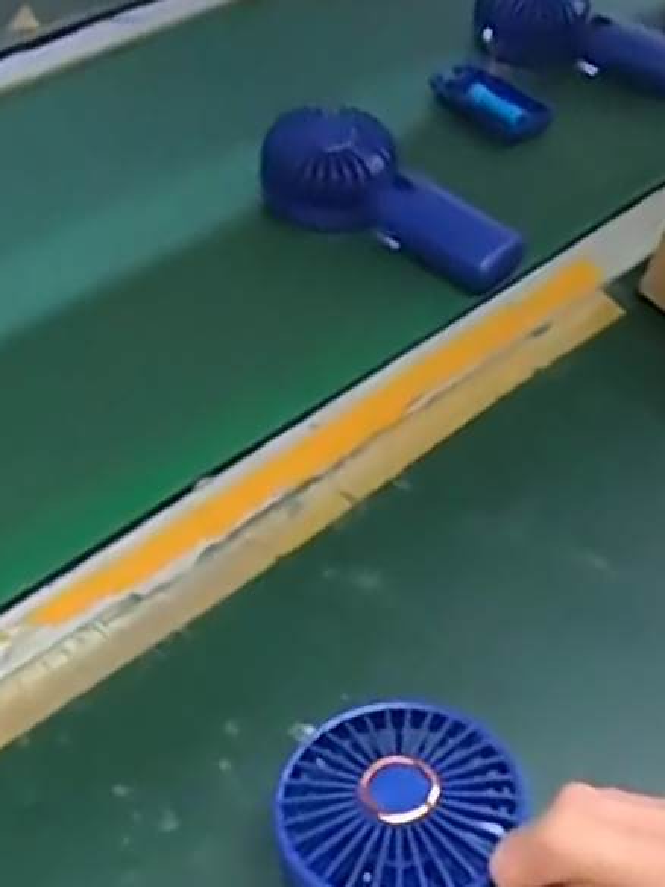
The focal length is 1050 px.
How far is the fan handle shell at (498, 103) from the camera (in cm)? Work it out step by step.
Opposite edges: (437, 73), (537, 135)
Actual size ≈ 8.7 cm
Apparent size = √((537 - 437)² + (135 - 73)²) = 118 px
Distance from the camera = focal length · actual size / apparent size = 1050 · 8.7 / 118 = 77.4 cm
